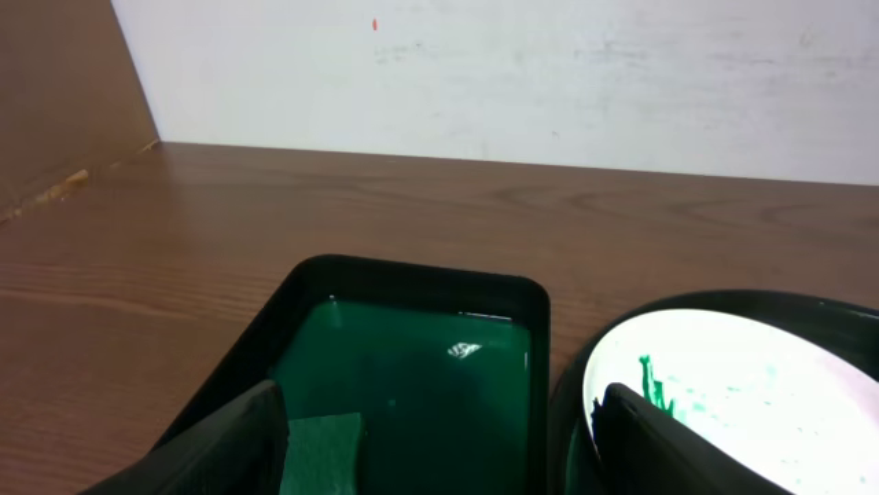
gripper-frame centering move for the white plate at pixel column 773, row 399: 20.7 centimeters to the right, 13.4 centimeters down
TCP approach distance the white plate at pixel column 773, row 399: 13.6 centimeters
